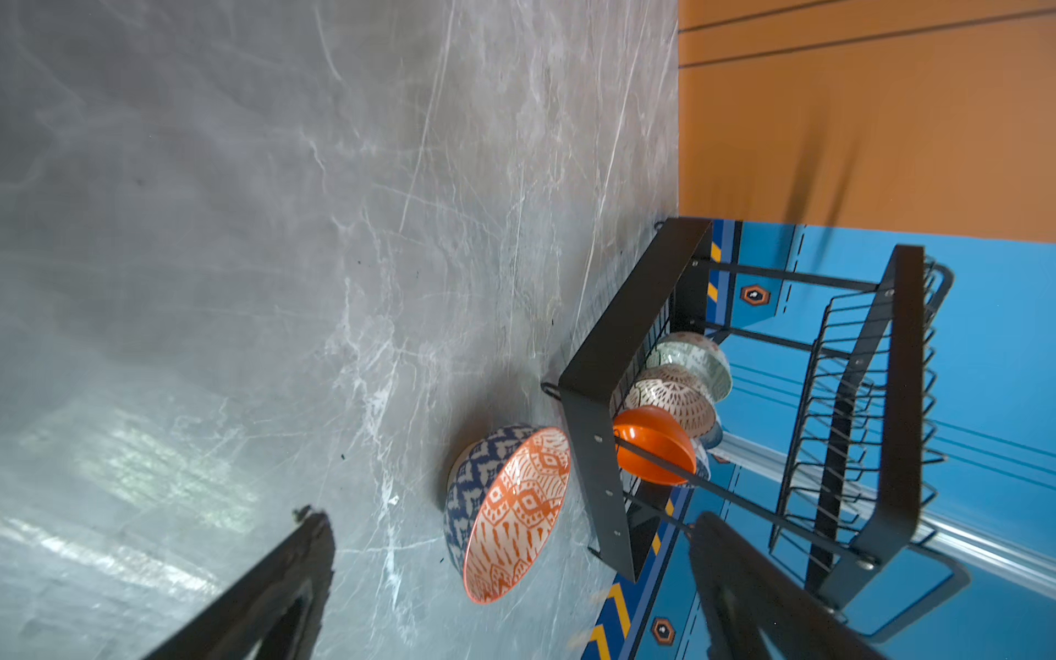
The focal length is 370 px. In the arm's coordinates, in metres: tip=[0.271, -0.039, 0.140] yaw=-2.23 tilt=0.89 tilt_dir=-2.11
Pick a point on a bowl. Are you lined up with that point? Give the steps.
Bowl: pixel (647, 424)
Where the gripper would land if it went straight down: (289, 373)
Error right in the picture: about 0.325 m
Error up in the picture: about -0.176 m
Picture right, in the arm's axes = (cos(yaw), sin(yaw)) = (cos(-2.23), sin(-2.23)) = (-0.612, -0.790)
Picture up, in the arm's axes = (-sin(yaw), cos(yaw)) = (0.790, -0.612)
Move = error right * picture right + error up * picture up = 0.325 * (-0.612, -0.790) + (-0.176) * (0.790, -0.612) = (-0.338, -0.149) m
Target = tip + move = (0.271, -0.039) + (-0.338, -0.149) = (-0.067, -0.188) m
Distance to move = sqrt((-0.338)^2 + (-0.149)^2) = 0.369 m
Lined up (within 0.02 m)? 0.369 >= 0.02, so no
